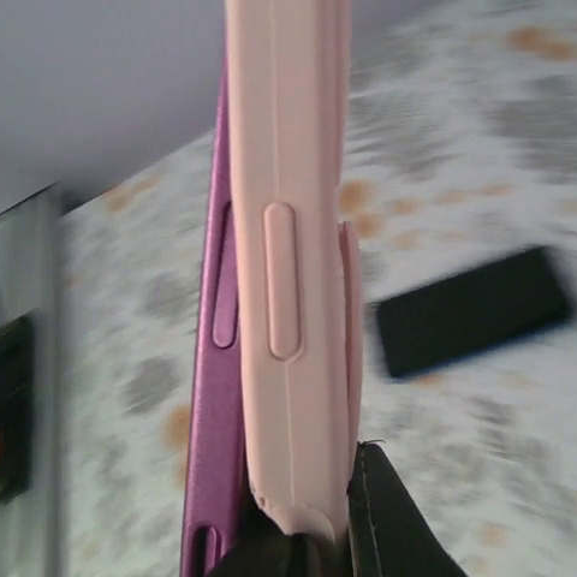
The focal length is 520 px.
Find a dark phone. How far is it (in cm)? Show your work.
Position in the image: (501, 301)
Edge pixels: (381, 343), (560, 281)
Apparent size = √((560 - 381)² + (343 - 281)²) = 189 px
Real size ≈ 13.6 cm
Depth = focal length · real size / apparent size = 520 · 13.6 / 189 = 37.4 cm
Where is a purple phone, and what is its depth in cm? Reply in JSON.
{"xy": [215, 483], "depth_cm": 6.5}
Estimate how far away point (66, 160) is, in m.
0.669
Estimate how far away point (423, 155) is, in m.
0.480
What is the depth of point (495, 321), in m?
0.369
